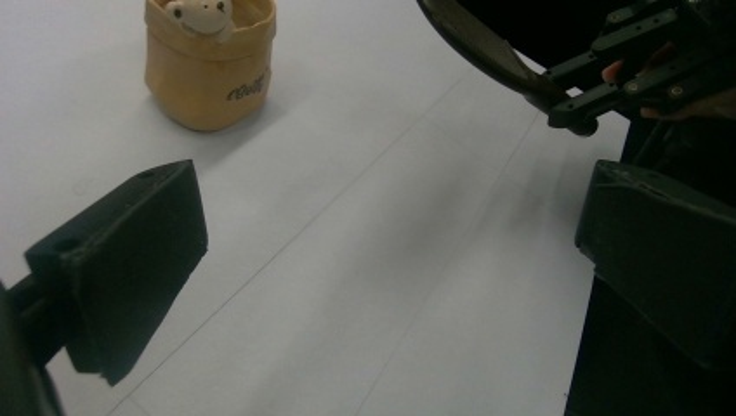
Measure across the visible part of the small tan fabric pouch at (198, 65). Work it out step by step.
True span ≈ 7.8 cm
Opposite edges: (146, 65), (269, 65)
Span in the image = 269 - 146 = 123 px
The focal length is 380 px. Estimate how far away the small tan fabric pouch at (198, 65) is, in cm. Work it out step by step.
Distance = focal length · true span / span in the image = 380 · 7.8 / 123 = 24.1 cm
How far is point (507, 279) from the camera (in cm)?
28.0
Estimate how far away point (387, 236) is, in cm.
26.8
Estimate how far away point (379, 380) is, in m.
0.210
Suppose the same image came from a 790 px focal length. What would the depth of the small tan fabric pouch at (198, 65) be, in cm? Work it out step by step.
Distance = focal length · true span / span in the image = 790 · 7.8 / 123 = 50.1 cm
